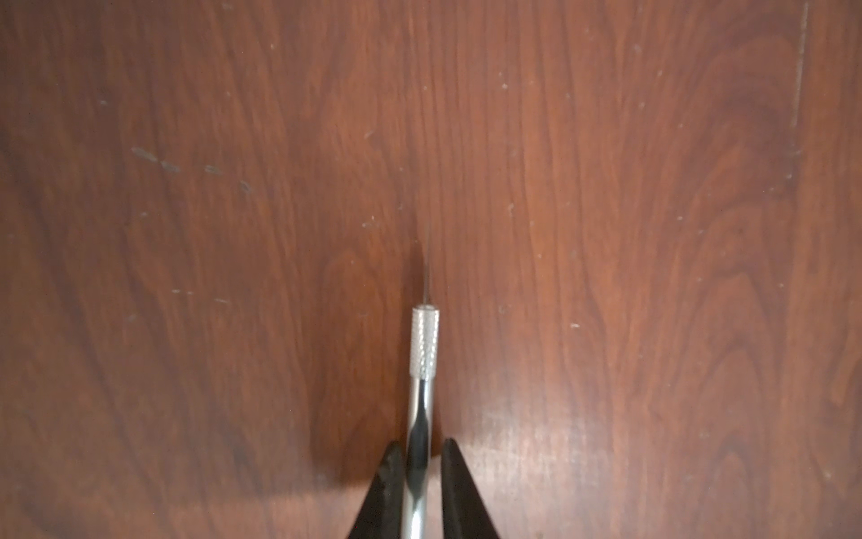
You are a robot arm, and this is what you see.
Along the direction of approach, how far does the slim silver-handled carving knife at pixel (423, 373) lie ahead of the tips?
approximately 0.007 m
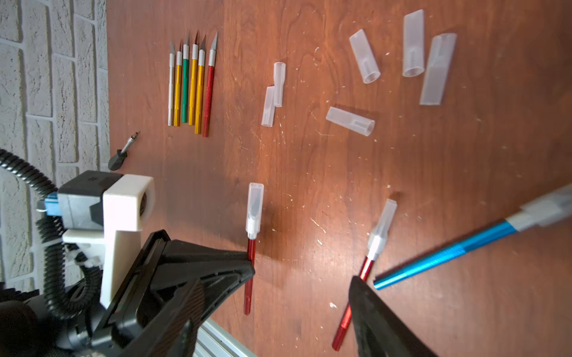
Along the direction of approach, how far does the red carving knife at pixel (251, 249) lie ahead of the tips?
approximately 0.073 m
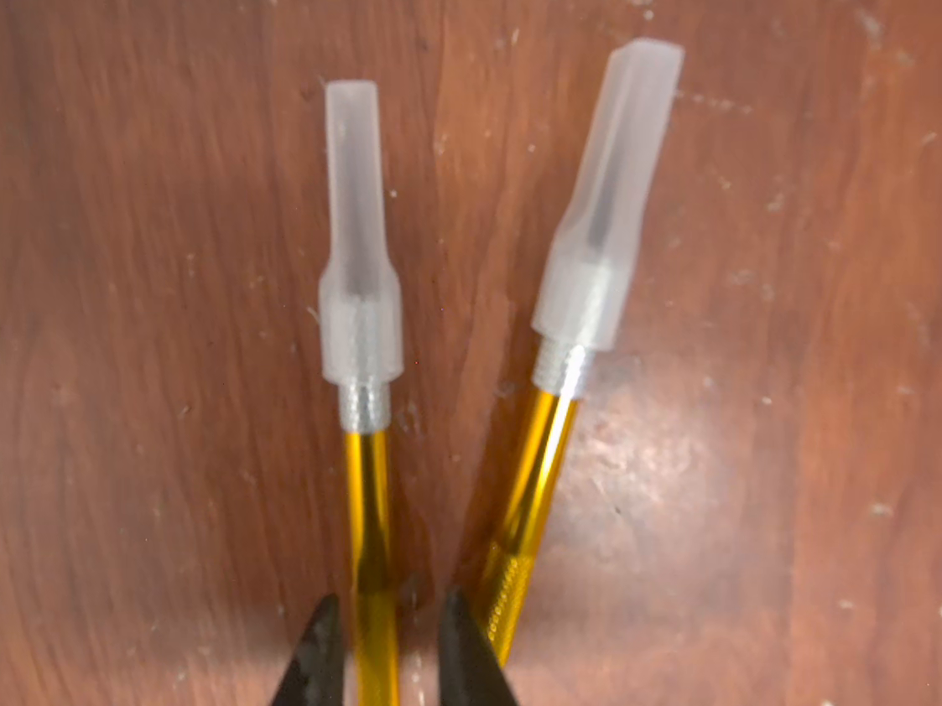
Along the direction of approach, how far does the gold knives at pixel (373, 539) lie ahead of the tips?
approximately 0.007 m
